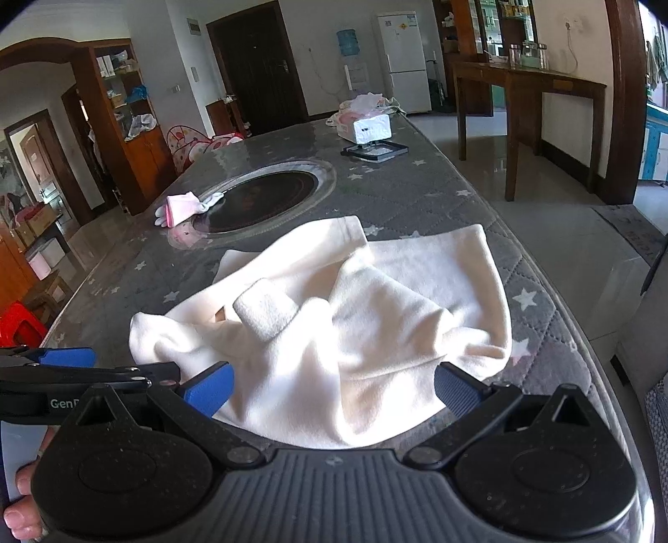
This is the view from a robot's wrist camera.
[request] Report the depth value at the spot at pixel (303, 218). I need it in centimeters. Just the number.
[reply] 40.8
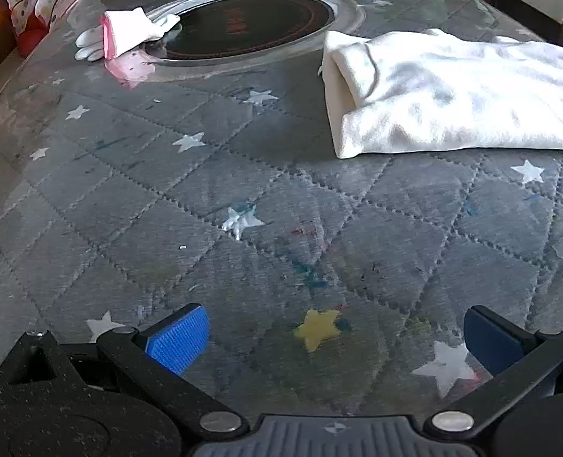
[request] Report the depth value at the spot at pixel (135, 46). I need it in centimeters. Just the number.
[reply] 41.3
